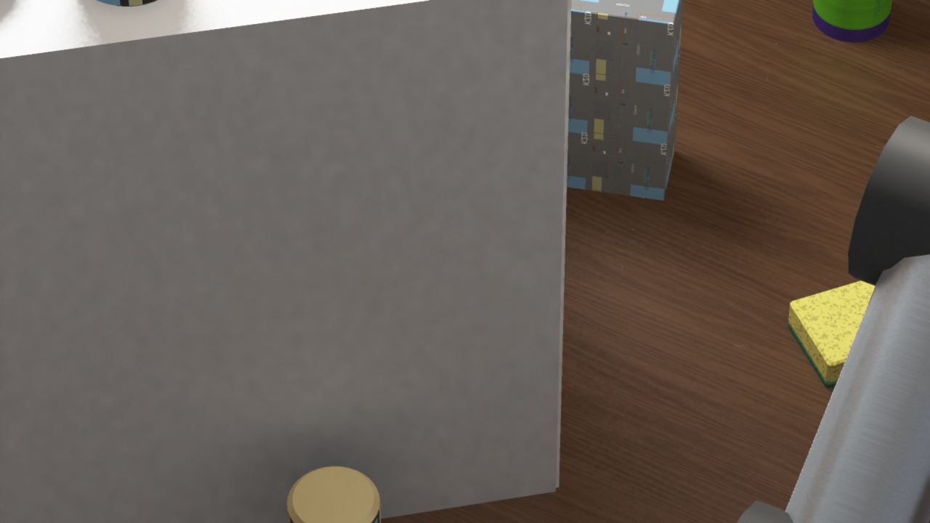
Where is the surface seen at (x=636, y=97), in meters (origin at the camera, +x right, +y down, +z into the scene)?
(0.138, -0.132, 2.507)

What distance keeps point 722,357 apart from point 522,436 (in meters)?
0.23

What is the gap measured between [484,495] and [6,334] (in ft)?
1.37

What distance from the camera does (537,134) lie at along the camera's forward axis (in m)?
2.09

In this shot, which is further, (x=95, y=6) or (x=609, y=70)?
(x=609, y=70)

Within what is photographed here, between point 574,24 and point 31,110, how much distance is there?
1.982 feet

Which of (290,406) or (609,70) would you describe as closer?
(290,406)

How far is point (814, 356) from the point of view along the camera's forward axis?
2447mm

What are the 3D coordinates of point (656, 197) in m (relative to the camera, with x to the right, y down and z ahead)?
(0.159, -0.053, 2.584)

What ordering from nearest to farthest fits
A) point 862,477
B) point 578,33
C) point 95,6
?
point 862,477 < point 95,6 < point 578,33

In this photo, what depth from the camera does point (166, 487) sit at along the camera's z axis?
228.0 cm

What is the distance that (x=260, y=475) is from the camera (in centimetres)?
229.2

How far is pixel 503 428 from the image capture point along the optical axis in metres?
2.31

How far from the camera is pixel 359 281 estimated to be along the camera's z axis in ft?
7.09

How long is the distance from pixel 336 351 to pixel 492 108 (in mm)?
245

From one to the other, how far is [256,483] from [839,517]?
0.65 m

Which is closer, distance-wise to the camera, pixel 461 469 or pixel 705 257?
pixel 461 469

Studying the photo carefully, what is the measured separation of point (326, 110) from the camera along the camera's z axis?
203.9 centimetres

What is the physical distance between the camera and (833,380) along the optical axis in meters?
2.44

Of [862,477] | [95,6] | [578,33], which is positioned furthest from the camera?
[578,33]

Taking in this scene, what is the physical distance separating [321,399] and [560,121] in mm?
299

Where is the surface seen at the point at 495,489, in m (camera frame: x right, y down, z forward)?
(0.023, 0.173, 2.358)

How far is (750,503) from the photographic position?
2.36 meters
